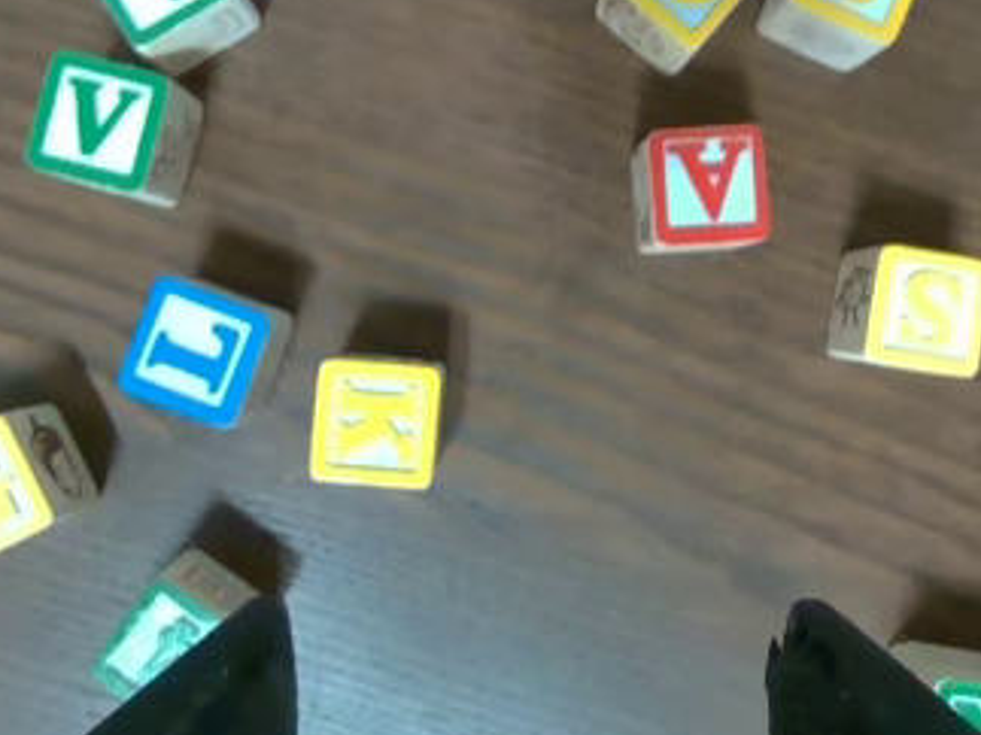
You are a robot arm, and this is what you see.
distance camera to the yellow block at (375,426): 243 mm
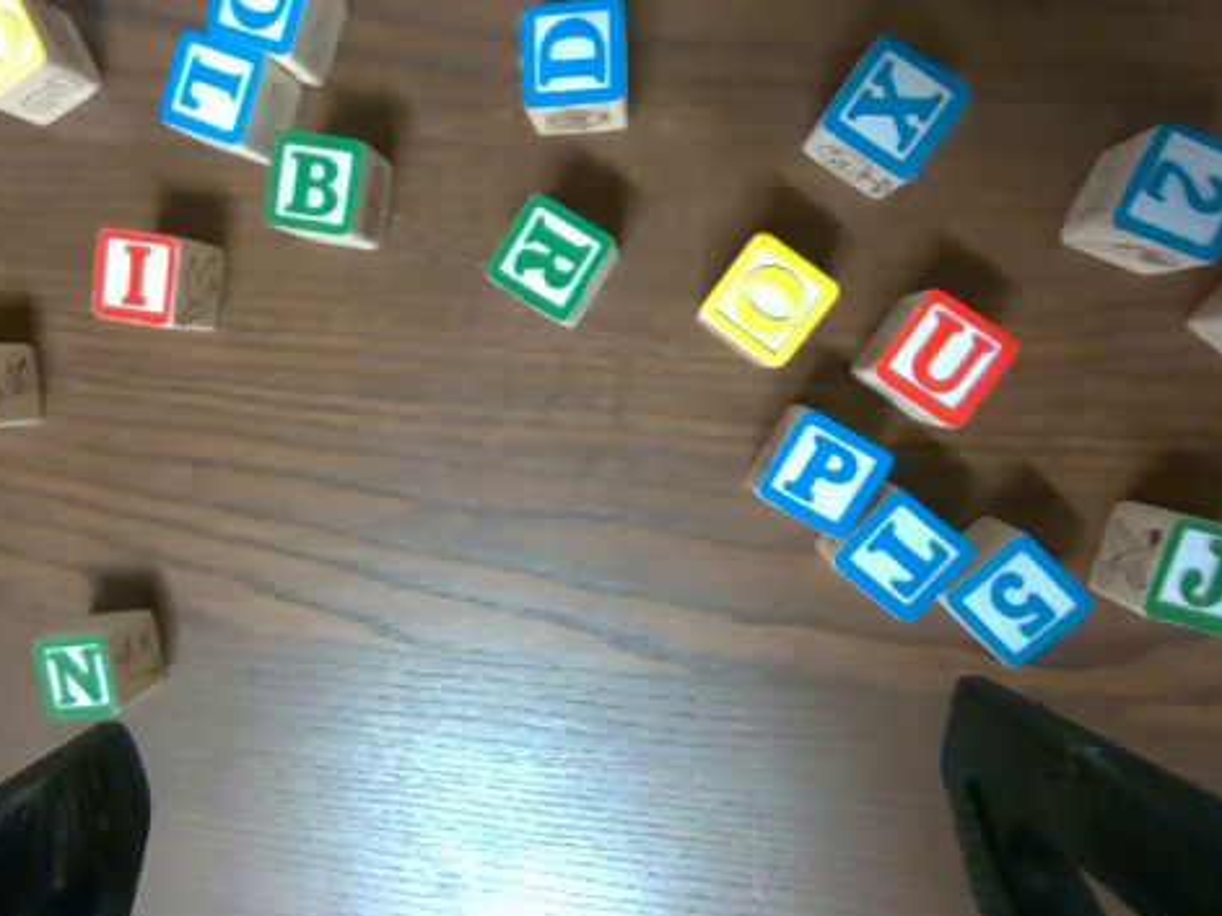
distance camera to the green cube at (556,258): 255 mm
